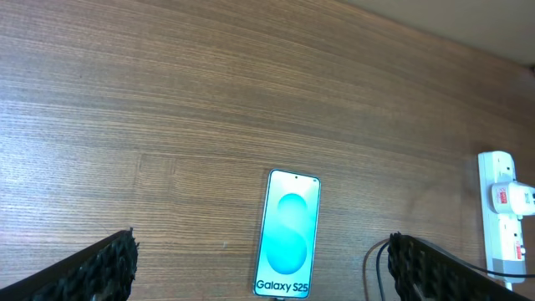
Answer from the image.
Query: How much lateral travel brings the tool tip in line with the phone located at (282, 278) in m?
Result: right by 0.018 m
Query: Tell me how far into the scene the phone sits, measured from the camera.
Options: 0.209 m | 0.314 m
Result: 0.314 m
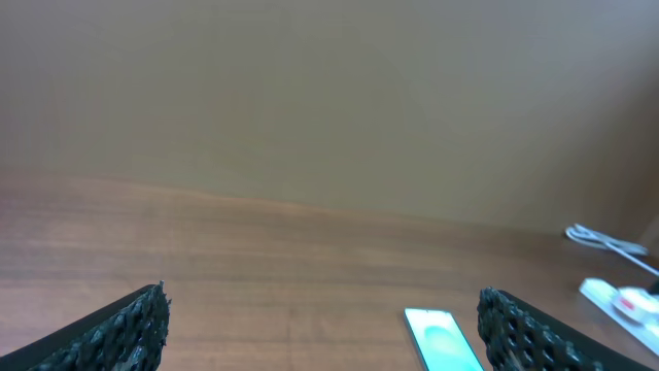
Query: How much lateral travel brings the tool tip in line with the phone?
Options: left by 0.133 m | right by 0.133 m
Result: right by 0.133 m
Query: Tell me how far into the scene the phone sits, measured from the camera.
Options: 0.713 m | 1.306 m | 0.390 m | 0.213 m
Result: 0.390 m
